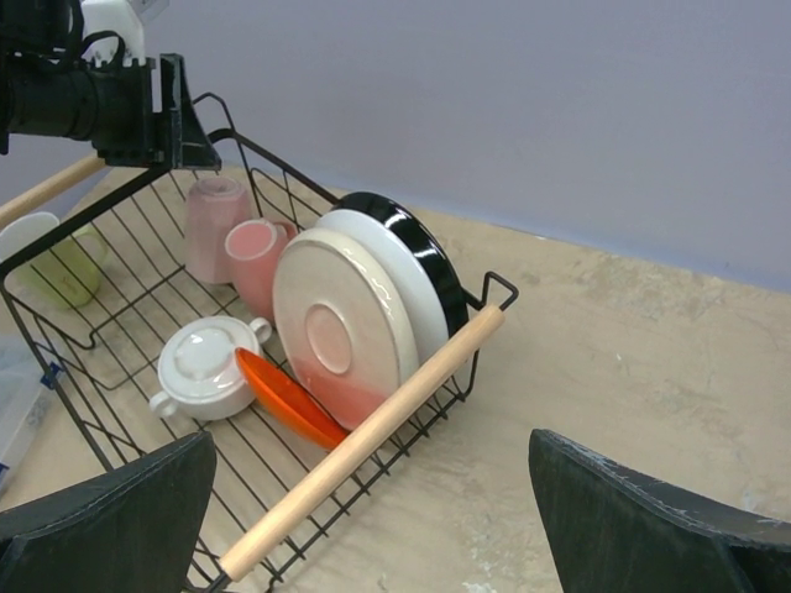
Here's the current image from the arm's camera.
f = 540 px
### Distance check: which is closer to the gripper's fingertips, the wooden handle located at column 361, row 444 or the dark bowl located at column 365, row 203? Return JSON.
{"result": "wooden handle"}

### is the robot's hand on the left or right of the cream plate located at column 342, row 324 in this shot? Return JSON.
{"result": "right"}

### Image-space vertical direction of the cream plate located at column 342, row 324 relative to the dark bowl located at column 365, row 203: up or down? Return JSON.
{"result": "down"}

